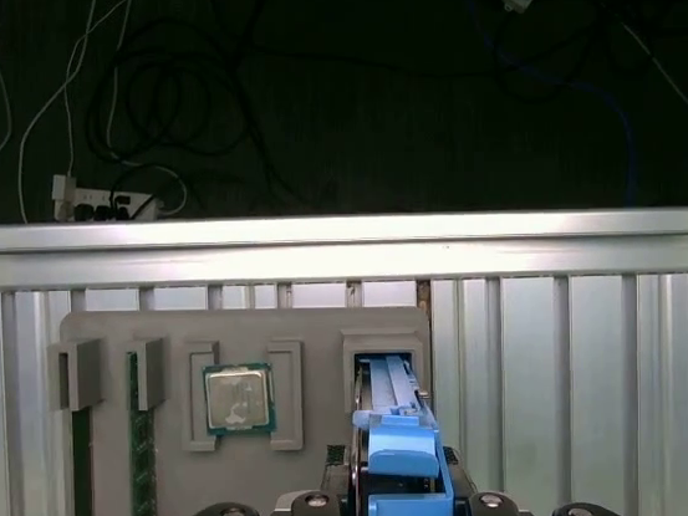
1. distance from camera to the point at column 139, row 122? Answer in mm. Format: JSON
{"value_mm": 1138}
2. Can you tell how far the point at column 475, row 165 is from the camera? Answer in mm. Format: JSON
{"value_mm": 1115}
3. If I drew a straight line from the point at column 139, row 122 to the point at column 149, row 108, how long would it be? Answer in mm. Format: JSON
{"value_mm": 38}
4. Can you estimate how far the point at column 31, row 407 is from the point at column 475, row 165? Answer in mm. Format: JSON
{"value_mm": 1002}
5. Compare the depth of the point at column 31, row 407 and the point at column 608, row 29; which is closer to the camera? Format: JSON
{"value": "point at column 31, row 407"}
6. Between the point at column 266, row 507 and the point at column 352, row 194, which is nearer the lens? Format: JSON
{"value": "point at column 266, row 507"}
